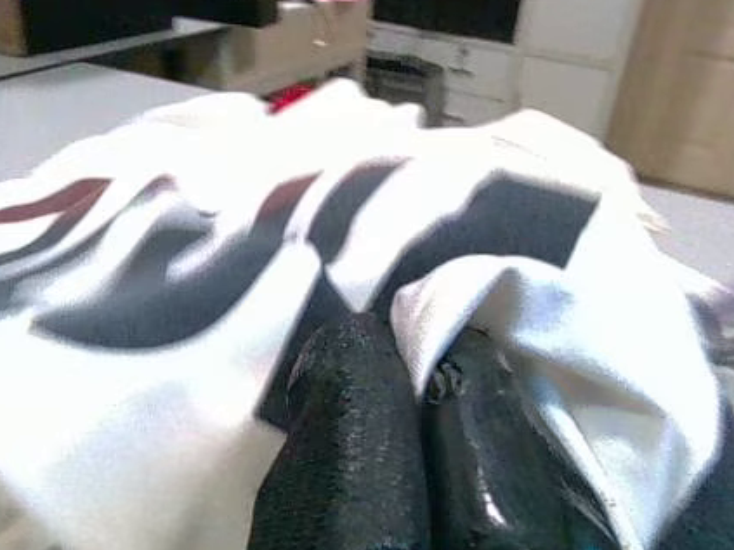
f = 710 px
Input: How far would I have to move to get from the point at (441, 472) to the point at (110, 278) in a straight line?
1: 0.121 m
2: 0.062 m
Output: 1
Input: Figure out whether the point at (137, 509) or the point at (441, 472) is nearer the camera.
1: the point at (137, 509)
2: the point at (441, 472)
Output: 2
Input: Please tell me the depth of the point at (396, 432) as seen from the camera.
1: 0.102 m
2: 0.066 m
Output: 2
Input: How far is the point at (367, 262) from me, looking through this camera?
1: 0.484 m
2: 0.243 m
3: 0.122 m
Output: 3
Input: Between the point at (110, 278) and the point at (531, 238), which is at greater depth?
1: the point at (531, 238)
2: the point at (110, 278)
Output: 2
